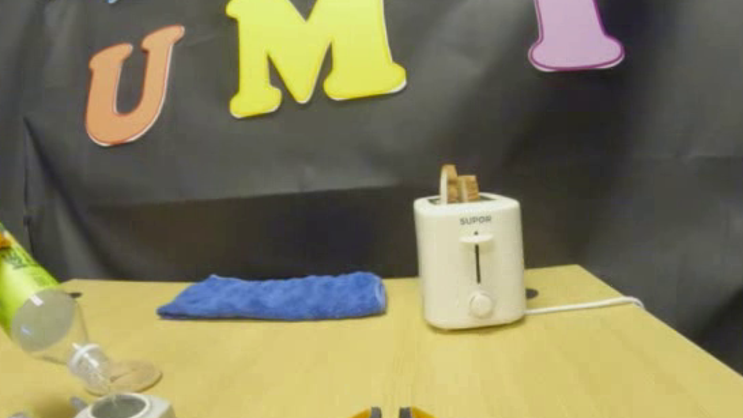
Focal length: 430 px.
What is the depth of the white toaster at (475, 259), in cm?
50.9
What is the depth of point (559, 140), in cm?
65.6
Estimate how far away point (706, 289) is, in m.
0.584
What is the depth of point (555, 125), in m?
0.650
